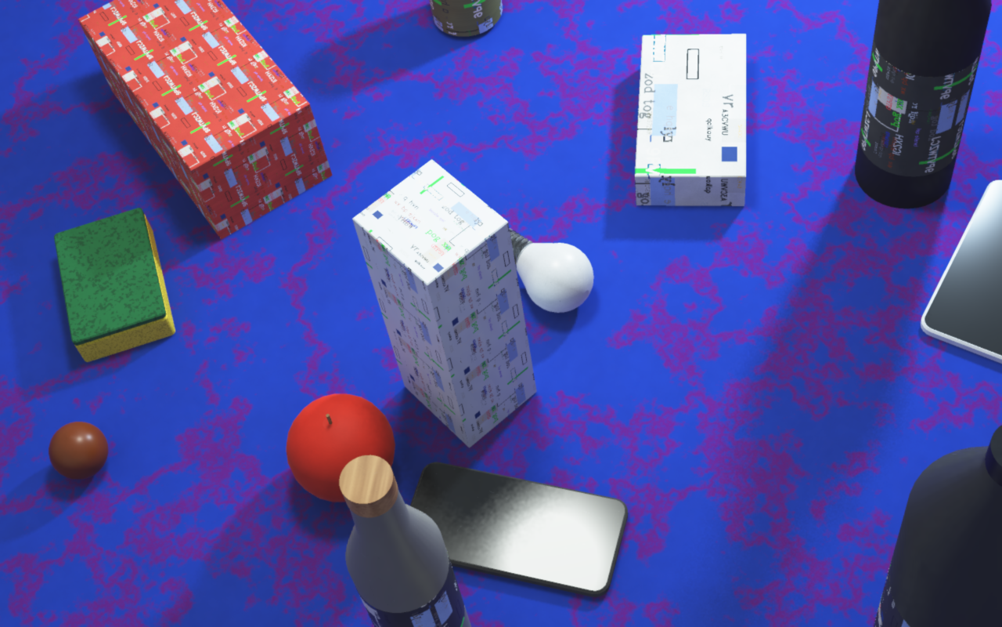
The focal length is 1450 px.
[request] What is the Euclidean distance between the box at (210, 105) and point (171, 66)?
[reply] 61 mm
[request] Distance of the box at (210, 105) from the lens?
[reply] 1164 mm
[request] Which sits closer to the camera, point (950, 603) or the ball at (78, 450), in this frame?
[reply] Point (950, 603)
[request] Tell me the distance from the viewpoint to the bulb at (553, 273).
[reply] 1085 mm
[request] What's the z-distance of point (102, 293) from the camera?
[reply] 1144 mm
